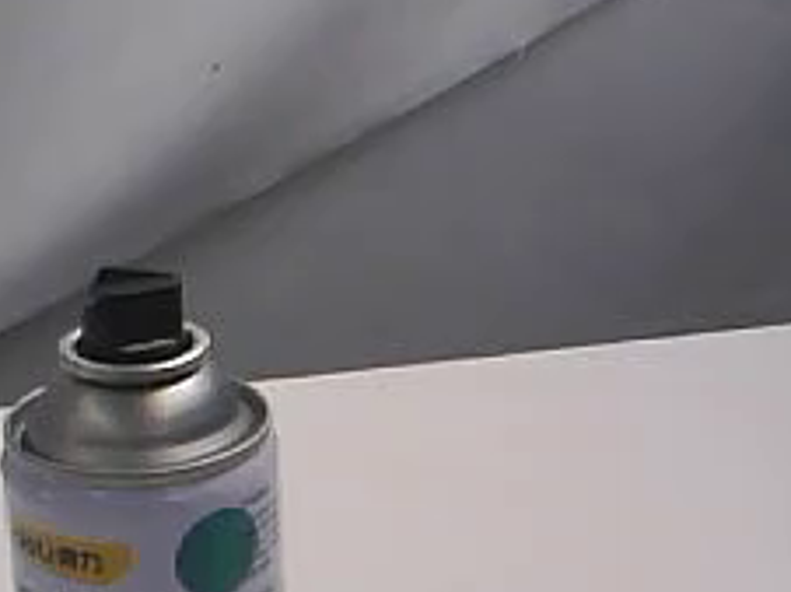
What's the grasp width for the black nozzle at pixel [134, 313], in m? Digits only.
0.020
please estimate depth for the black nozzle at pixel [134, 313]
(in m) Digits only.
0.352
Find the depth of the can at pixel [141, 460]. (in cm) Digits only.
34.7
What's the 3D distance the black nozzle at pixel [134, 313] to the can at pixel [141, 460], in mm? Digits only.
31
